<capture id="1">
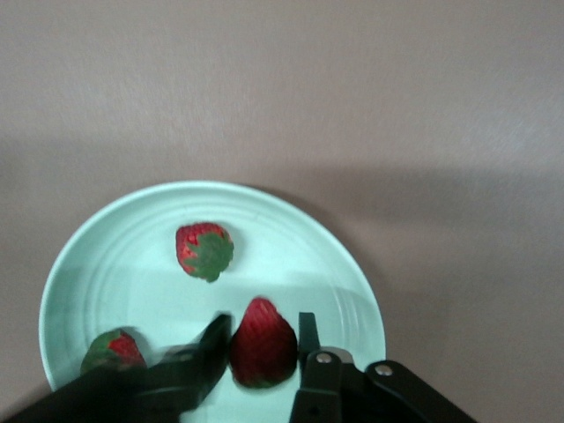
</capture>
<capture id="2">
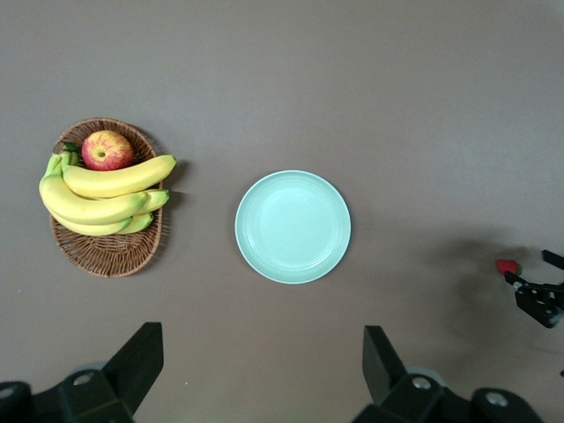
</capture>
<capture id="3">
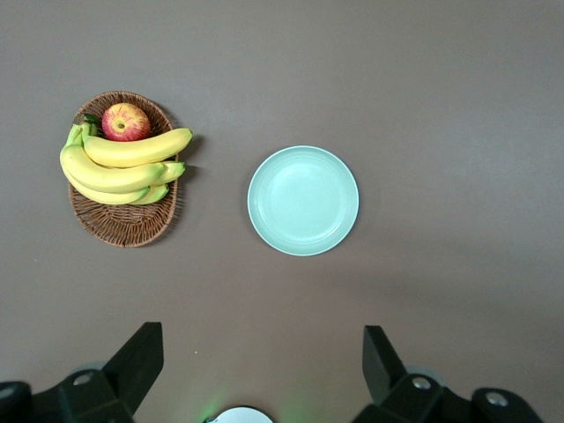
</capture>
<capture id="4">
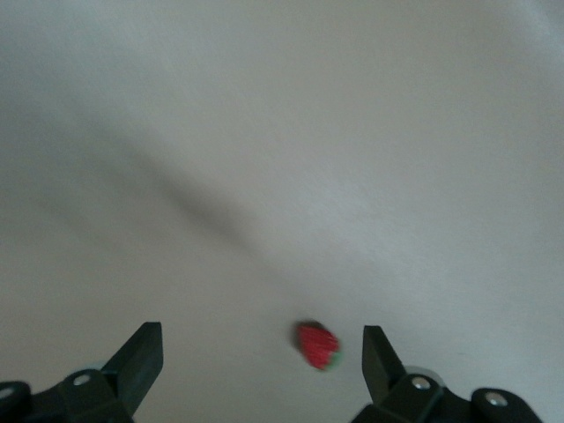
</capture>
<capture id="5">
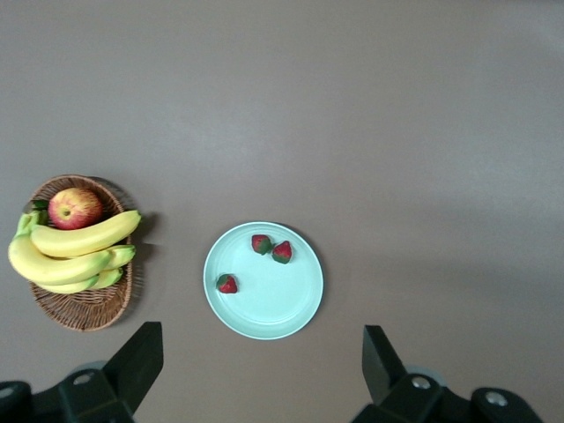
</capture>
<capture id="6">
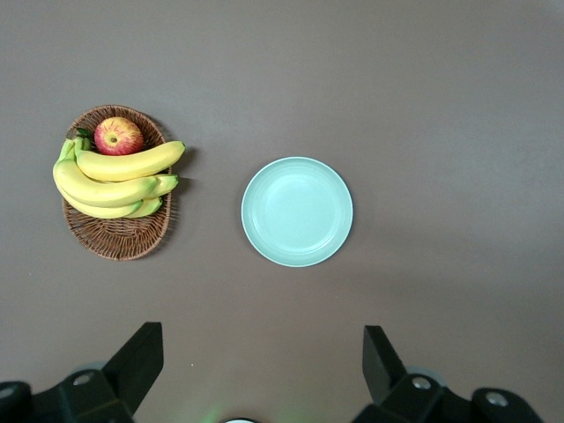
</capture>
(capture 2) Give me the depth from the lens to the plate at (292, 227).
60.9 cm
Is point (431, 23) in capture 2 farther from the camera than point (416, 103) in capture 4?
yep
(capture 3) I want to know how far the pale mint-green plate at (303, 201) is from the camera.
63.3 cm
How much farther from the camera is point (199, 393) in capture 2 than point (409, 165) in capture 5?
14.6 cm
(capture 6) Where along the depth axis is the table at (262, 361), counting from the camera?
68.1 cm
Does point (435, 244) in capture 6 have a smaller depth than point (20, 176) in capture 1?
nope
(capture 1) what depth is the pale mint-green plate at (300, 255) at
20.0 cm
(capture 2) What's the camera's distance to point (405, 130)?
57.7 cm
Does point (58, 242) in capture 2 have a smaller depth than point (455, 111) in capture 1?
nope
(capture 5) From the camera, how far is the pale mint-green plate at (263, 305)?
58.1 cm
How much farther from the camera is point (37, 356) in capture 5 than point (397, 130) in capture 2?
9.3 cm
